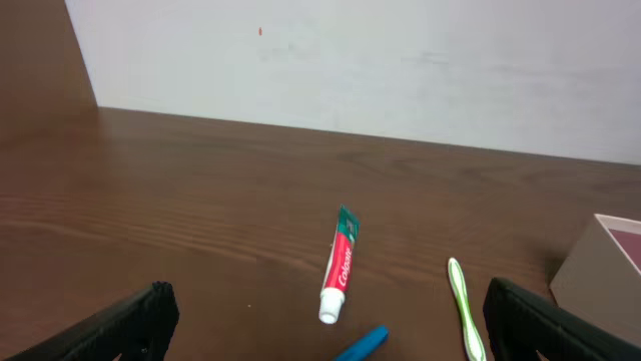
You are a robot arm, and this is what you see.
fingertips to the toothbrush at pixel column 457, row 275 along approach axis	0.173 m
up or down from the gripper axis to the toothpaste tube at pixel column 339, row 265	Down
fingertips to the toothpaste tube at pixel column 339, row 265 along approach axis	0.168 m
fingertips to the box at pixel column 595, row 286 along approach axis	0.119 m
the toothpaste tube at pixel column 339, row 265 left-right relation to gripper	Right
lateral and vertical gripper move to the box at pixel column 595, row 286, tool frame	Right by 0.212 m, down by 0.111 m
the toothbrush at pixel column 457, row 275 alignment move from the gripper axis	Right by 0.131 m, down by 0.149 m
